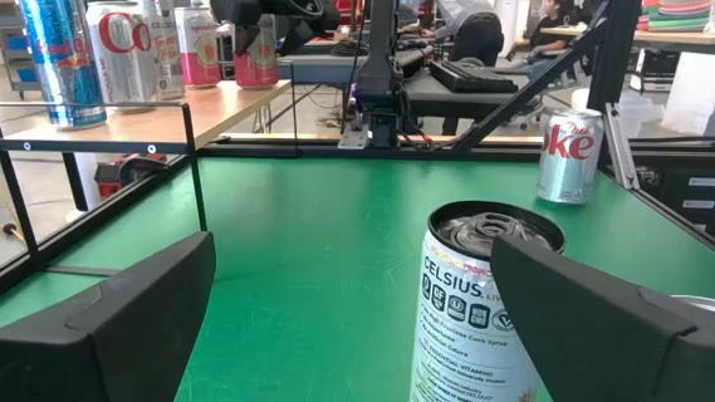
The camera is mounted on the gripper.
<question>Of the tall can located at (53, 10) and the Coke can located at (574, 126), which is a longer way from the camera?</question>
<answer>Coke can</answer>
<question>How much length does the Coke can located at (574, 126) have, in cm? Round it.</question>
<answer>12</answer>
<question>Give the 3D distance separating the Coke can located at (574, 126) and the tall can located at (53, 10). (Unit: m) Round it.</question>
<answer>0.59</answer>
